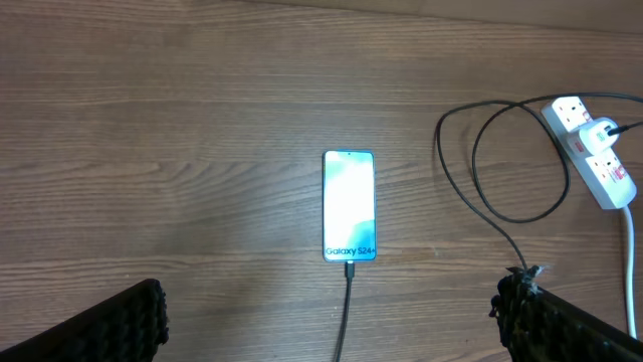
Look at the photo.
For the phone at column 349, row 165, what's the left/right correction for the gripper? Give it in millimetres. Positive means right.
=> +39
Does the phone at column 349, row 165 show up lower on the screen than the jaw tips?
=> no
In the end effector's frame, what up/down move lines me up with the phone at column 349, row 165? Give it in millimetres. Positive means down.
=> +117
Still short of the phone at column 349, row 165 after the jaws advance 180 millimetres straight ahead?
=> yes
